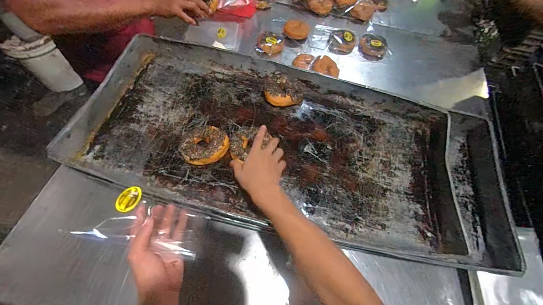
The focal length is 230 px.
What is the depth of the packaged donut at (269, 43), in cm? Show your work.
Endpoints: (258, 39), (283, 48)
Physical size ≈ 9.7 cm
Apparent size = √((283 − 258)² + (48 − 39)²) = 27 px
Distance from the camera = focal length × physical size / apparent size = 230 × 9.7 / 27 = 82.6 cm
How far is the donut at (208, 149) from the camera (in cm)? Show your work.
Endpoints: (178, 146), (229, 146)
Physical size ≈ 11.0 cm
Apparent size = 229 − 178 = 51 px
Distance from the camera = focal length × physical size / apparent size = 230 × 11.0 / 51 = 49.6 cm
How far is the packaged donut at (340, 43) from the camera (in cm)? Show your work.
Endpoints: (328, 42), (356, 42)
Physical size ≈ 10.7 cm
Apparent size = 356 − 328 = 28 px
Distance from the camera = focal length × physical size / apparent size = 230 × 10.7 / 28 = 87.9 cm
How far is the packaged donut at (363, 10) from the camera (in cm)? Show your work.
Endpoints: (349, 12), (374, 12)
Physical size ≈ 10.7 cm
Apparent size = 374 − 349 = 25 px
Distance from the camera = focal length × physical size / apparent size = 230 × 10.7 / 25 = 98.4 cm
